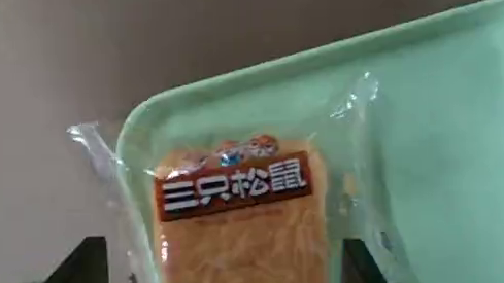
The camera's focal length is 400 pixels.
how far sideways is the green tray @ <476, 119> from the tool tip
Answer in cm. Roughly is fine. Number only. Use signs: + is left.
-12

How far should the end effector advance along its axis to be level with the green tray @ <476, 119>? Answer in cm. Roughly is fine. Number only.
6

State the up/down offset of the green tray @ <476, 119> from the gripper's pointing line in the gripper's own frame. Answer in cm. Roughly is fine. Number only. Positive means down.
-4

